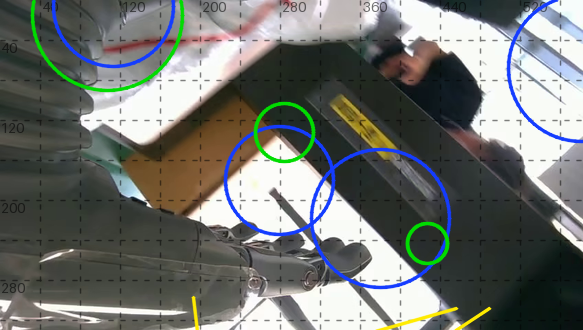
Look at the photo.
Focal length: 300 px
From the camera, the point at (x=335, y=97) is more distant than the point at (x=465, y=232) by 6.1 cm.
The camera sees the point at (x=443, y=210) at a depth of 31.9 cm.
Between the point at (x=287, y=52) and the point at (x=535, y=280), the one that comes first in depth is the point at (x=535, y=280).
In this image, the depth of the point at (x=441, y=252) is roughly 31.1 cm.
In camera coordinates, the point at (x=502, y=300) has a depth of 29.6 cm.
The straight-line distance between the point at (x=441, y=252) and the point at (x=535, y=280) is 9.2 cm.
